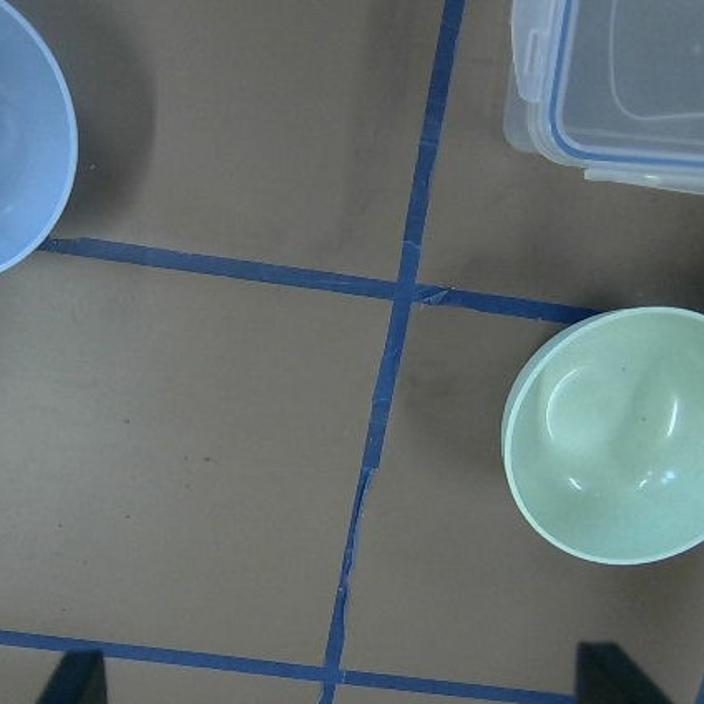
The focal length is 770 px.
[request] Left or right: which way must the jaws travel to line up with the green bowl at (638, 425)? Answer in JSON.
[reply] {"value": "right"}
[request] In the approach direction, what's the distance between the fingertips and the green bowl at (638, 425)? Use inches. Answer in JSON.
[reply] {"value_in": 10.9}
